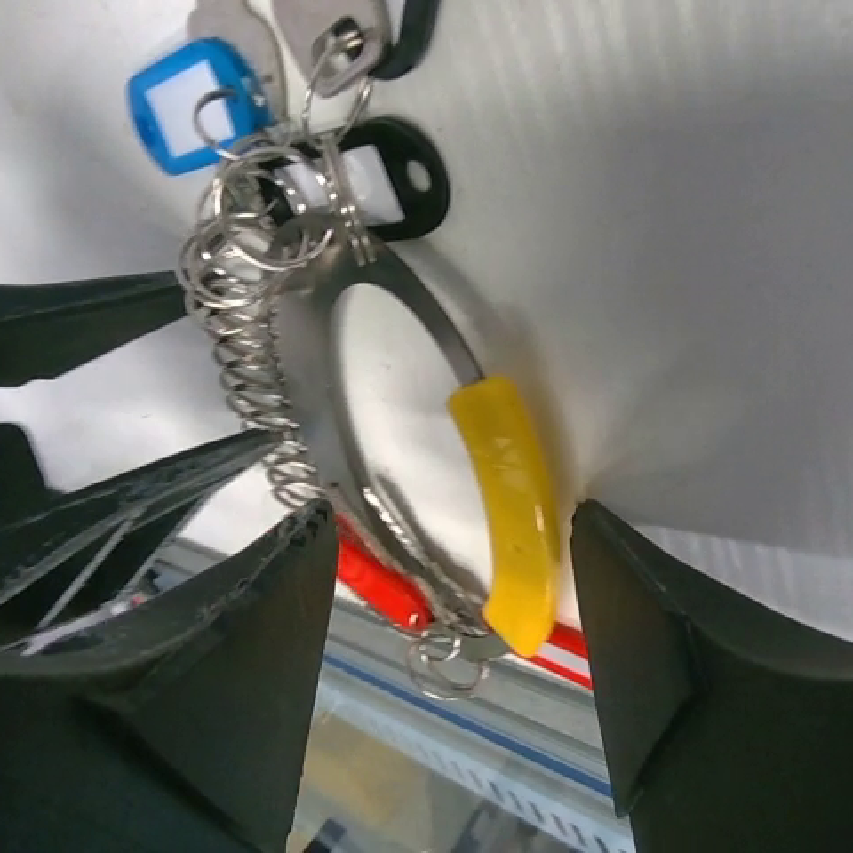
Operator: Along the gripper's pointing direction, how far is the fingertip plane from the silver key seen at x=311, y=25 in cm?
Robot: about 4.6 cm
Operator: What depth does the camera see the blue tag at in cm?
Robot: about 14.6 cm
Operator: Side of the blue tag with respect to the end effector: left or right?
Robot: left
